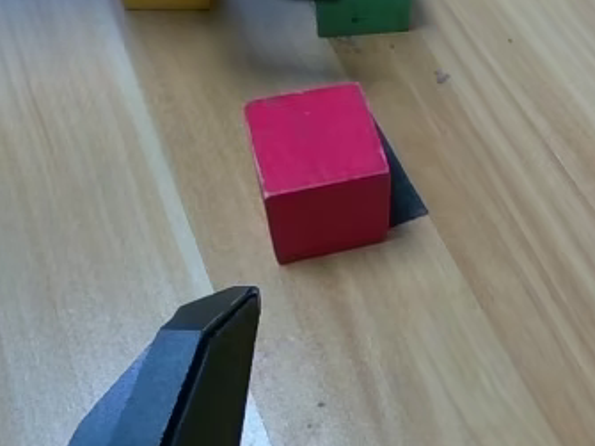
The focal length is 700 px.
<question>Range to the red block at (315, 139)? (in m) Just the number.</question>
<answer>0.220</answer>
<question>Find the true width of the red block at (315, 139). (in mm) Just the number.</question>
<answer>39</answer>
